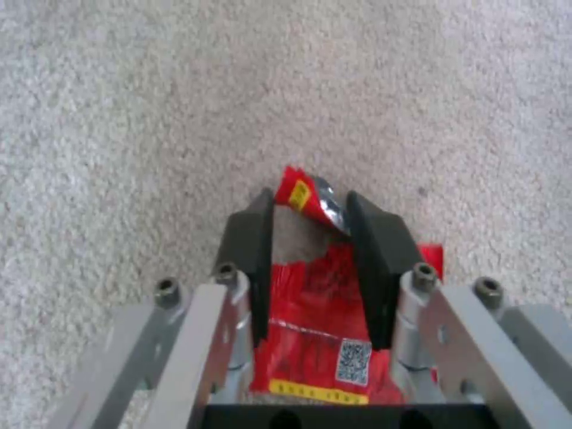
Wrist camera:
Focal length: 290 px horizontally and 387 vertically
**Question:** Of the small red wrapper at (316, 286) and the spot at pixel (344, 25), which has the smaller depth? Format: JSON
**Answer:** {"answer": "small red wrapper at (316, 286)"}

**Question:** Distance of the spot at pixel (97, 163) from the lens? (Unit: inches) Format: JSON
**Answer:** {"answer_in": 4.9}

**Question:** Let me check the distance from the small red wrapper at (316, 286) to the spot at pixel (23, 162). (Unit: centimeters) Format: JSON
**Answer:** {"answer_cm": 12.9}

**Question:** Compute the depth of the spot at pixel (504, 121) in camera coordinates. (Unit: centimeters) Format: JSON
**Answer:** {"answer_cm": 14.1}

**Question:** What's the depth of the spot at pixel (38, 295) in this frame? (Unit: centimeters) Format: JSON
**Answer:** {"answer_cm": 11.6}

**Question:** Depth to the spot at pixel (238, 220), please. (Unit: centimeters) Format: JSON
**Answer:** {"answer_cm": 10.1}

